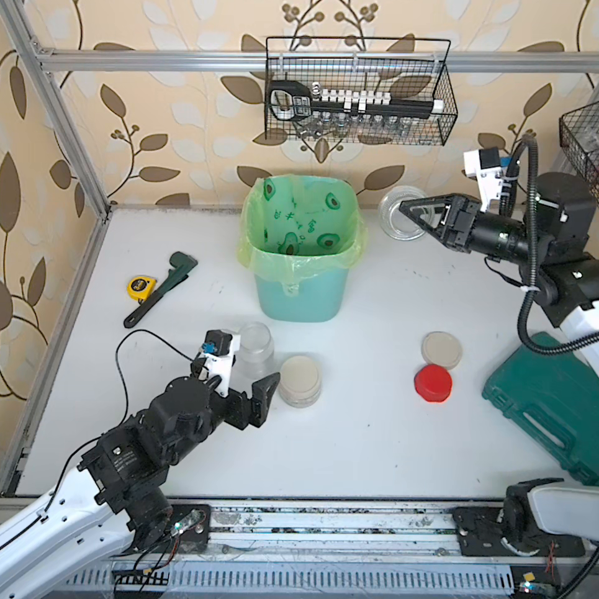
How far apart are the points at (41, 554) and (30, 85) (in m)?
0.865
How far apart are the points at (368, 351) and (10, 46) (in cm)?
93.7
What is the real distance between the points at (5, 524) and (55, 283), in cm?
64.5
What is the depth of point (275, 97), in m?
0.844
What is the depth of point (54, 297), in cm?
105.4
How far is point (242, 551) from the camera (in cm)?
73.4
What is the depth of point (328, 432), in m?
0.857
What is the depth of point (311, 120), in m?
0.896
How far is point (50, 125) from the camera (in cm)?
103.5
